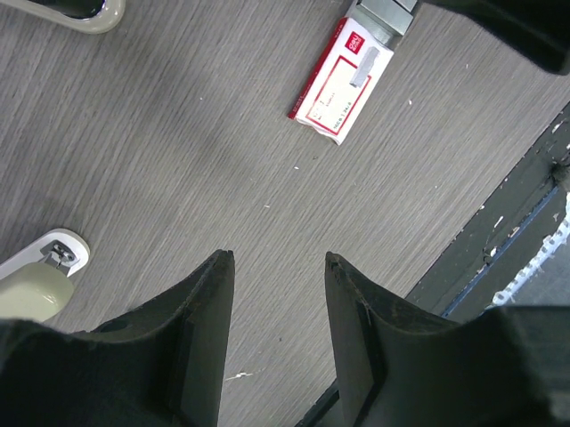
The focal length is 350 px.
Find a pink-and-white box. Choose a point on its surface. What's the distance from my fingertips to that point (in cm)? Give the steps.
Where the fingertips would meet: pixel (277, 258), depth ~ 14.9 cm
Pink-and-white box: pixel (351, 66), depth ~ 21.5 cm
Forward = object depth - fingertip depth = 21.5 - 14.9 = 6.6 cm
Right of the fingertips ~ 4.4 cm
Down from the fingertips ~ -11.1 cm
Total distance = sqrt(forward**2 + right**2 + down**2) = sqrt(6.6**2 + 4.4**2 + (-11.1)**2) = 13.6 cm
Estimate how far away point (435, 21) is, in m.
0.231
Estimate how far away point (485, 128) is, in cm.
27.8
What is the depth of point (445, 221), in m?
0.308
